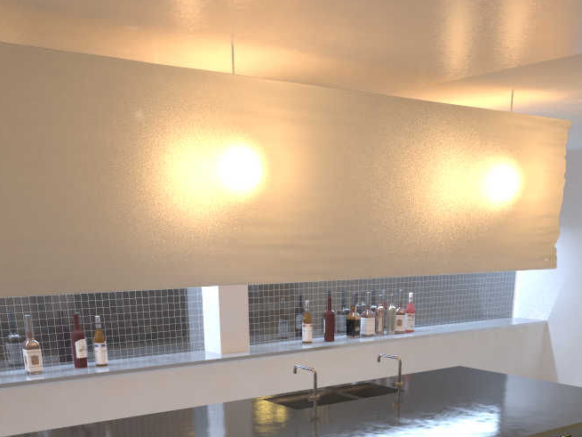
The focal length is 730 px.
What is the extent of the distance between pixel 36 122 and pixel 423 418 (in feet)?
3.87

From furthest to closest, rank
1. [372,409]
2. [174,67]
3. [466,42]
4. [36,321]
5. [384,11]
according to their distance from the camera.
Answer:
[36,321] > [372,409] > [466,42] > [174,67] > [384,11]

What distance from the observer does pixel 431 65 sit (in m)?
1.96

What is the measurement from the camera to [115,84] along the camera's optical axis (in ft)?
5.11

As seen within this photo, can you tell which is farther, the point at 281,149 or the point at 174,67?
the point at 281,149

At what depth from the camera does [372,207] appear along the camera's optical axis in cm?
194

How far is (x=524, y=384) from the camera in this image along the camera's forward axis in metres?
2.46

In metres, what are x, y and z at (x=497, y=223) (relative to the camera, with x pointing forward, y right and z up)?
(2.21, 0.59, -0.02)

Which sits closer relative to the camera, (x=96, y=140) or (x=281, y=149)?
(x=96, y=140)

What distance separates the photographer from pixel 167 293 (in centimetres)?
287

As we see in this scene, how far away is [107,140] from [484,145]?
107cm

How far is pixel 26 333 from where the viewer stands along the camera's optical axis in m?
2.45

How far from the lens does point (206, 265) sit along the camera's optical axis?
5.43 ft

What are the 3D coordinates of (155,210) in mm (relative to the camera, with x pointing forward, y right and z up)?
(1593, -273, 11)

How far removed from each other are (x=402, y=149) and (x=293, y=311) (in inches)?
53.2

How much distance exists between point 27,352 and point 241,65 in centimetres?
116

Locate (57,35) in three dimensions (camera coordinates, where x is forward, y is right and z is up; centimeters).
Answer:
(168, -46, 33)

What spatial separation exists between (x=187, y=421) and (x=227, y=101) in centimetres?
81

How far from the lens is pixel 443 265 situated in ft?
6.86

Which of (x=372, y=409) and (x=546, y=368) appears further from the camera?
(x=546, y=368)

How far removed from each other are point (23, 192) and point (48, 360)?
1.30 meters

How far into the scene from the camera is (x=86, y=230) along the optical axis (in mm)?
1507

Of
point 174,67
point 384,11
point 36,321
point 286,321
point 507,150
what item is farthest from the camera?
point 286,321
